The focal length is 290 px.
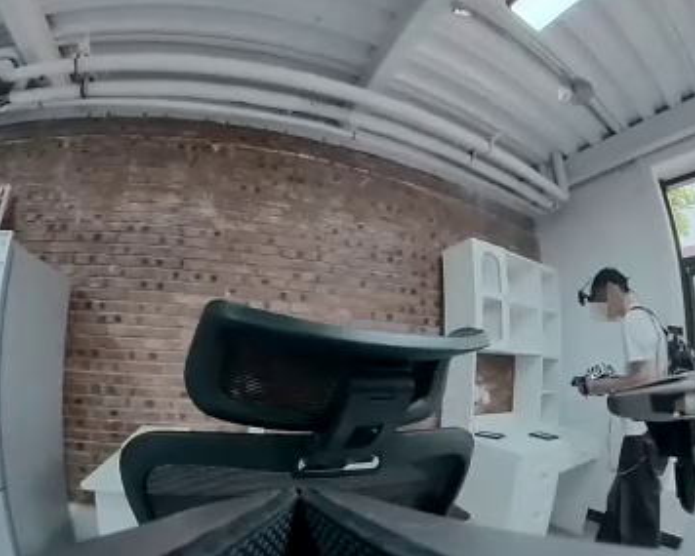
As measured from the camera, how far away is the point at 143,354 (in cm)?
118.3

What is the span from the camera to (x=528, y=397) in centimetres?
189.9

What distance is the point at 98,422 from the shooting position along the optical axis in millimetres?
995

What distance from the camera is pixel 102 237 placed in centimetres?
124.2

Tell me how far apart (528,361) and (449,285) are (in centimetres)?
86.1

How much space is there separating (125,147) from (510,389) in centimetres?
303.3

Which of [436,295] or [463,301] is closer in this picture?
[463,301]

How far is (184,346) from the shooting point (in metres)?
1.28

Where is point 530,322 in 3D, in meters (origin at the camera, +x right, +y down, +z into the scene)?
(1.301, 0.266, 1.962)

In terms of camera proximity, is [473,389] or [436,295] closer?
[473,389]

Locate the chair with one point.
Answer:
(319, 381)

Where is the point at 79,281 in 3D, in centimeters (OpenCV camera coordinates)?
(-132.4, -5.1, 113.6)

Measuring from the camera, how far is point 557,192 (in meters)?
2.27

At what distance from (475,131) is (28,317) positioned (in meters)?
2.94

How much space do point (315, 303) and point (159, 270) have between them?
845 millimetres

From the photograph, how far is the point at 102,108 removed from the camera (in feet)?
4.49

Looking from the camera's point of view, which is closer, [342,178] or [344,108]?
[344,108]

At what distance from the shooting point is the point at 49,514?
590mm
